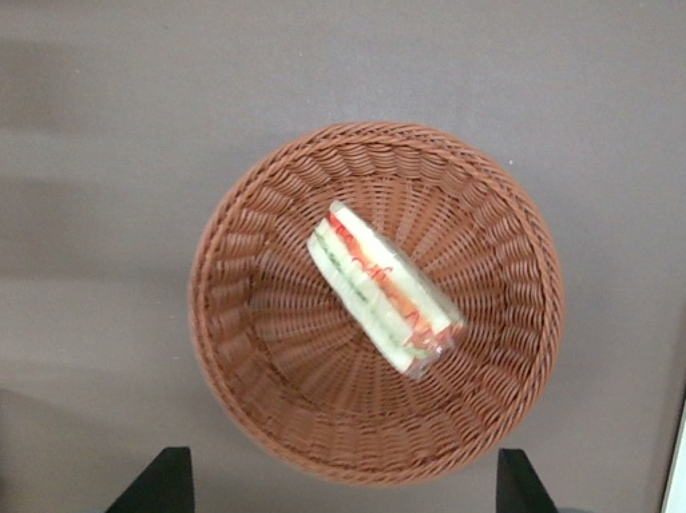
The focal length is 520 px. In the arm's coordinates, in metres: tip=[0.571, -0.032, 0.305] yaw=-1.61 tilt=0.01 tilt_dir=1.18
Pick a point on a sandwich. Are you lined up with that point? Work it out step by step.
Sandwich: at (381, 298)
Spot straight below the gripper: (370, 322)
Error right in the picture ≈ 0.007 m
Error up in the picture ≈ 0.015 m
Picture right, in the arm's axes = (cos(yaw), sin(yaw)) = (cos(-1.61), sin(-1.61)) = (-0.039, -0.999)
Picture up, in the arm's axes = (-sin(yaw), cos(yaw)) = (0.999, -0.039)
Move = error right × picture right + error up × picture up = 0.007 × (-0.039, -0.999) + 0.015 × (0.999, -0.039) = (0.015, -0.008) m
New position = tip + move = (0.571, -0.032) + (0.015, -0.008) = (0.586, -0.040) m
Length of the move = √(0.015² + (-0.008)²) = 0.017 m
Lined up (within 0.02 m)? 0.017 < 0.02, so yes
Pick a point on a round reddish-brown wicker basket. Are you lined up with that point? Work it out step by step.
Round reddish-brown wicker basket: at (264, 404)
Spot straight below the gripper: (370, 322)
Error right in the picture ≈ -0.096 m
Error up in the picture ≈ -0.090 m
Picture right, in the arm's axes = (cos(yaw), sin(yaw)) = (cos(-1.61), sin(-1.61)) = (-0.039, -0.999)
Picture up, in the arm's axes = (-sin(yaw), cos(yaw)) = (0.999, -0.039)
Move = error right × picture right + error up × picture up = -0.096 × (-0.039, -0.999) + (-0.090) × (0.999, -0.039) = (-0.086, 0.099) m
New position = tip + move = (0.571, -0.032) + (-0.086, 0.099) = (0.485, 0.067) m
Length of the move = √((-0.086)² + 0.099²) = 0.131 m
Lined up (within 0.02 m)? 0.131 ≥ 0.02, so no
